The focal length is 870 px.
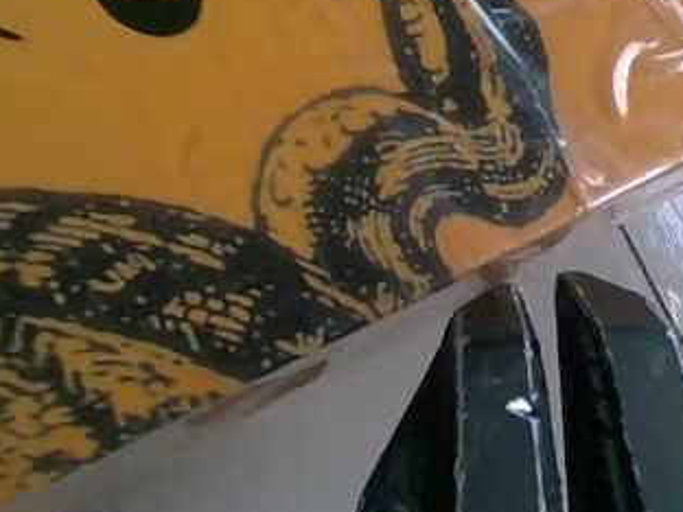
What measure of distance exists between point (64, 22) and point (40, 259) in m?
0.023

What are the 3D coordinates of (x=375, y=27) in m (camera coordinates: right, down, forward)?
(0.003, -0.023, 0.085)

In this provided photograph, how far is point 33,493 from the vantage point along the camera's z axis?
75mm

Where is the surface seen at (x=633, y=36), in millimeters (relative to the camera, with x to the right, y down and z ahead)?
(32, -25, 92)

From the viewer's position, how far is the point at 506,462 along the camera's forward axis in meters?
0.068

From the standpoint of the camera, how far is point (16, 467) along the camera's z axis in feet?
0.238

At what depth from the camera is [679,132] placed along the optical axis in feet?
0.304

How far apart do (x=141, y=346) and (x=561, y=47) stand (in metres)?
0.052

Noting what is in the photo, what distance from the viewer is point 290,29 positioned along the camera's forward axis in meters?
0.084

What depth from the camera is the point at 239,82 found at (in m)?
0.082

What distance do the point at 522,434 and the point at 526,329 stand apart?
0.017 m

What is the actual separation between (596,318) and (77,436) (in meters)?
0.047

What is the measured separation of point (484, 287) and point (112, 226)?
3.9cm

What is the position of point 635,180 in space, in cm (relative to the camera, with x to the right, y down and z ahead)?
(3.2, -0.8, 9.1)

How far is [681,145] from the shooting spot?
3.64 inches

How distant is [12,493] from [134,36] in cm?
4.1

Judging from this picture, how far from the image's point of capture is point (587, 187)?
0.289ft

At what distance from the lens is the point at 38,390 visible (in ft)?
0.236
